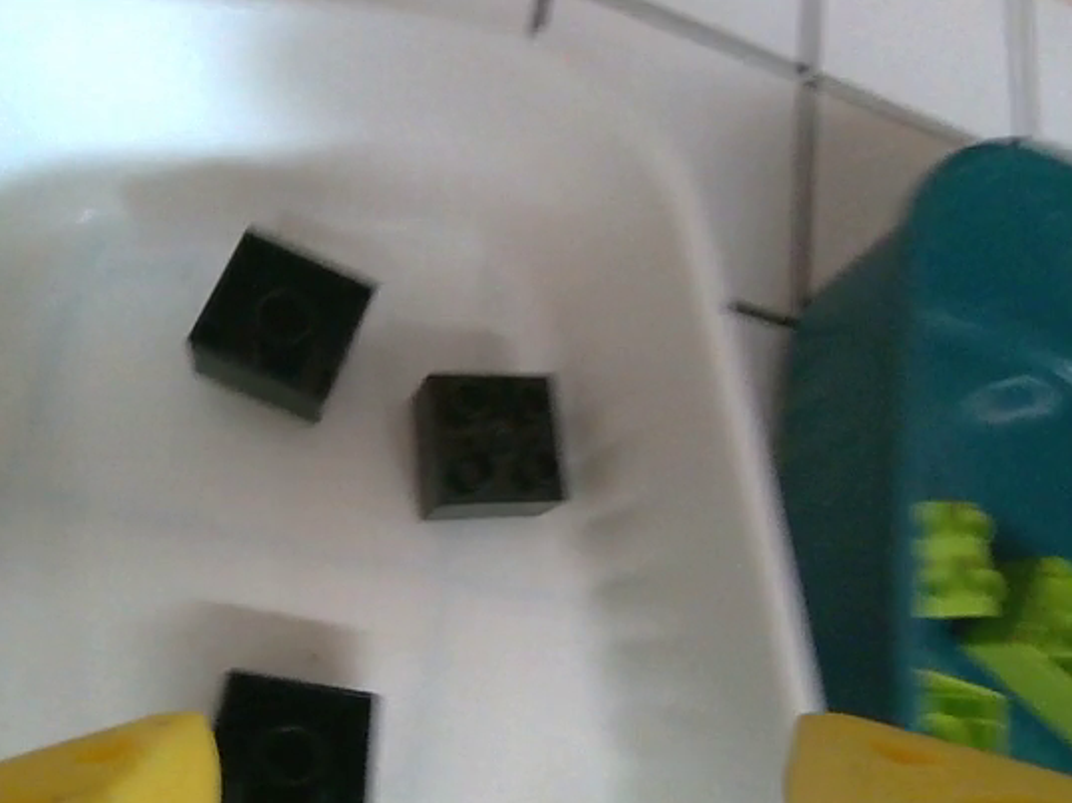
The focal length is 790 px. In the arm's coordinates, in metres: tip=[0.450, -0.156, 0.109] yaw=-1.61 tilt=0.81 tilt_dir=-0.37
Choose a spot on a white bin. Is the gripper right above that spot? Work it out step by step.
White bin: pixel (94, 531)
Going straight down, the gripper lands at: (380, 730)
Offset right in the picture ≈ -0.061 m
Offset up in the picture ≈ 0.041 m
Picture right, in the arm's axes = (cos(yaw), sin(yaw)) = (cos(-1.61), sin(-1.61)) = (-0.039, -0.999)
Picture up, in the arm's axes = (-sin(yaw), cos(yaw)) = (0.999, -0.039)
Move = offset right * picture right + offset up * picture up = -0.061 * (-0.039, -0.999) + 0.041 * (0.999, -0.039) = (0.043, 0.059) m
Goal = tip + move = (0.450, -0.156) + (0.043, 0.059) = (0.493, -0.097) m
Distance to move = sqrt(0.043^2 + 0.059^2) = 0.073 m
Lined up (within 0.02 m)? 0.073 >= 0.02, so no
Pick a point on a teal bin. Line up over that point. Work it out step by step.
Teal bin: pixel (957, 375)
Going straight down, the gripper lands at: (380, 730)
Offset right in the picture ≈ 0.189 m
Offset up in the picture ≈ 0.107 m
Picture right, in the arm's axes = (cos(yaw), sin(yaw)) = (cos(-1.61), sin(-1.61)) = (-0.039, -0.999)
Picture up, in the arm's axes = (-sin(yaw), cos(yaw)) = (0.999, -0.039)
Move = offset right * picture right + offset up * picture up = 0.189 * (-0.039, -0.999) + 0.107 * (0.999, -0.039) = (0.100, -0.193) m
Goal = tip + move = (0.450, -0.156) + (0.100, -0.193) = (0.550, -0.349) m
Distance to move = sqrt(0.100^2 + (-0.193)^2) = 0.217 m
Already lined up (within 0.02 m)? 0.217 >= 0.02, so no
